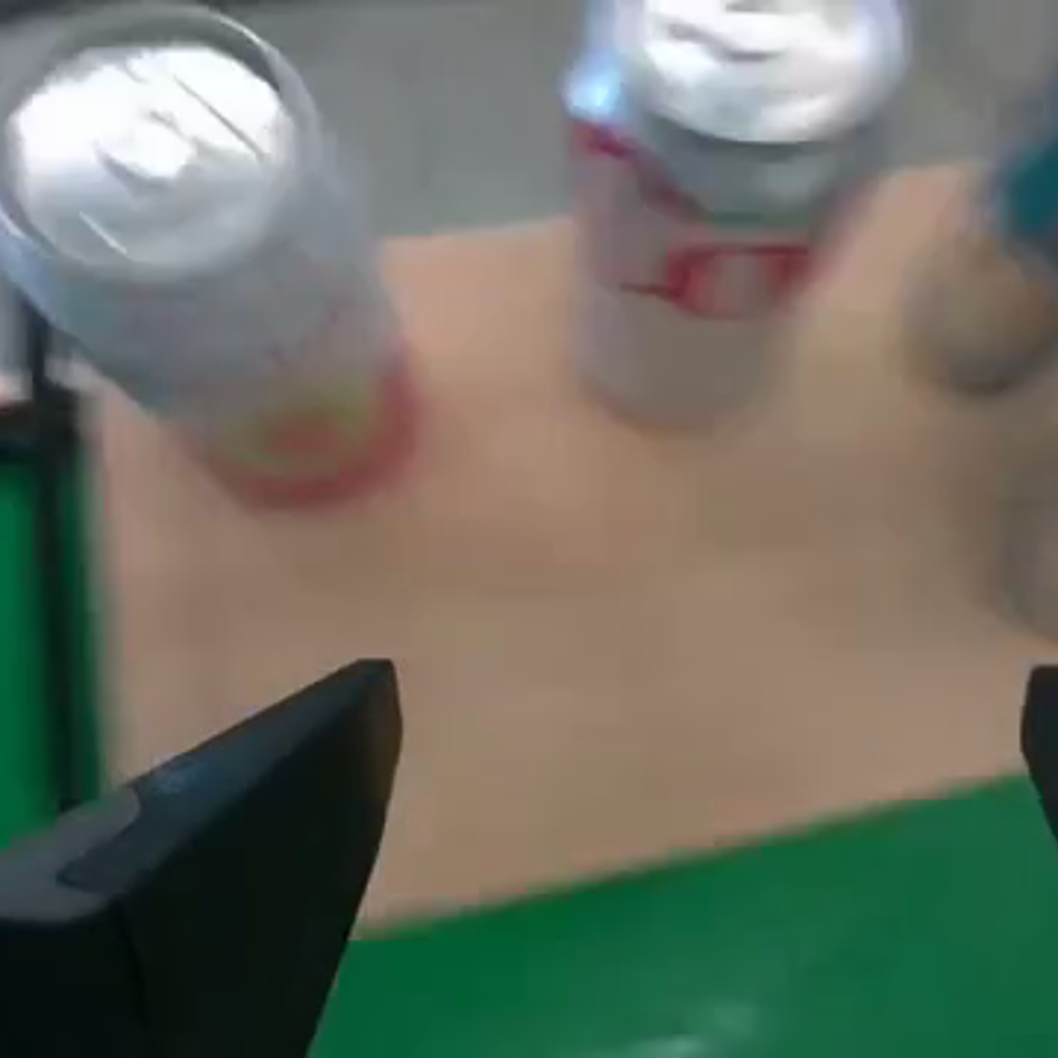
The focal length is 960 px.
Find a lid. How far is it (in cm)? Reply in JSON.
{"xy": [768, 72], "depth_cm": 16.7}
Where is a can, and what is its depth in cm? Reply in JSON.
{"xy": [180, 236], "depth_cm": 15.5}
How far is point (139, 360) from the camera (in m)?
0.169
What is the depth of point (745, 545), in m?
0.266
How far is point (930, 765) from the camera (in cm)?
25.6
